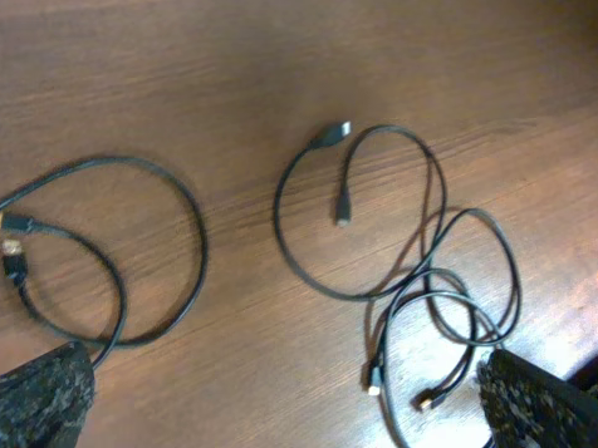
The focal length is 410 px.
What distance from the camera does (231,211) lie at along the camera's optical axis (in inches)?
15.79

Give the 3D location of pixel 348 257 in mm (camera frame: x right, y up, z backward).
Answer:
(52, -36, -432)

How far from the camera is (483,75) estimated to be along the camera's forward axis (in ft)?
1.910

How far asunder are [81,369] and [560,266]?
59.7 cm

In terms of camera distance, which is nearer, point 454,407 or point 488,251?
point 454,407

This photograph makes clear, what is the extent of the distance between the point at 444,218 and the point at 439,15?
0.310 m

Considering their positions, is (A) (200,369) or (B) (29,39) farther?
(B) (29,39)

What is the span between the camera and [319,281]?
414mm

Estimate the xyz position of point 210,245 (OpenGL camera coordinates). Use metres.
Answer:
(-0.084, -0.020, -0.386)

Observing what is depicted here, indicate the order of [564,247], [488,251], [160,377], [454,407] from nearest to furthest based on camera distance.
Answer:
1. [160,377]
2. [454,407]
3. [488,251]
4. [564,247]

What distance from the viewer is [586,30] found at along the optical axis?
2.321ft

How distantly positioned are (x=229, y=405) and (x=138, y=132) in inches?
10.50

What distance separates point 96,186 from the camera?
36.4cm

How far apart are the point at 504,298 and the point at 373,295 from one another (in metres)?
0.180

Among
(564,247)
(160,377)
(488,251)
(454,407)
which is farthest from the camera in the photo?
(564,247)

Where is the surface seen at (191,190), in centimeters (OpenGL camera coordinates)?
(-10.4, 3.3, -39.3)

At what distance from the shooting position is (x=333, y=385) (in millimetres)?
391

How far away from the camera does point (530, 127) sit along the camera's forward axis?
1.929ft

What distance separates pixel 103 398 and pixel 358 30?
495 millimetres

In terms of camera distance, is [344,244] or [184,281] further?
[344,244]

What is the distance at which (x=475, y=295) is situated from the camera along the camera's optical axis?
0.476m

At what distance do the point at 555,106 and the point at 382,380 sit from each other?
19.92 inches

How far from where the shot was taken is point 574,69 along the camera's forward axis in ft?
2.181
